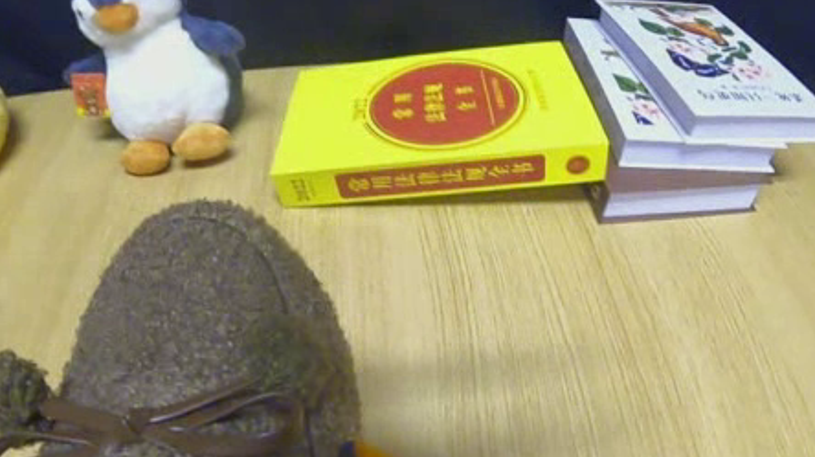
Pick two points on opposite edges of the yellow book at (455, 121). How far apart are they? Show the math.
True size ≈ 26.0 cm
Endpoints: (281, 136), (594, 110)
Size in pixels = √((594 − 281)² + (136 − 110)²) = 314 px
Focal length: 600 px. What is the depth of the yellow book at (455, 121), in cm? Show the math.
Distance = focal length × true size ÷ size in pixels = 600 × 26.0 ÷ 314 = 49.7 cm
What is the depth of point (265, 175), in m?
0.53
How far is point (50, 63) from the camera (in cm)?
82.8
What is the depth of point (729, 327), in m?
0.34
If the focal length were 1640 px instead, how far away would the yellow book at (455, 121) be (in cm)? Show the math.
Distance = focal length × true size ÷ size in pixels = 1640 × 26.0 ÷ 314 = 135.8 cm
